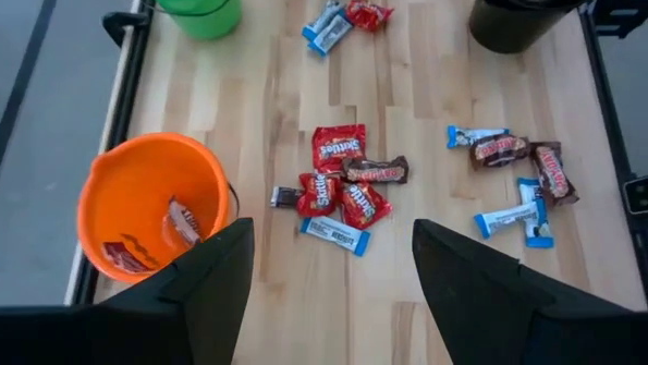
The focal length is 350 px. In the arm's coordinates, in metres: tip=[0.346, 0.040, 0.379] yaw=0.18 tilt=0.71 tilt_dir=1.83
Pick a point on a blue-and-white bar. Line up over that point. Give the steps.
Blue-and-white bar: at (334, 234)
Spot straight below the gripper: (332, 288)
Error right in the picture ≈ 0.004 m
Error up in the picture ≈ 0.068 m
Picture right, in the arm's axes = (cos(yaw), sin(yaw)) = (cos(0.18), sin(0.18)) = (0.984, 0.179)
Picture up, in the arm's axes = (-sin(yaw), cos(yaw)) = (-0.179, 0.984)
Move = error right × picture right + error up × picture up = 0.004 × (0.984, 0.179) + 0.068 × (-0.179, 0.984) = (-0.008, 0.068) m
New position = tip + move = (0.346, 0.040) + (-0.008, 0.068) = (0.338, 0.108) m
Distance to move = √((-0.008)² + 0.068²) = 0.068 m
Lined up to begin with (within 0.02 m)? 0.068 ≥ 0.02, so no
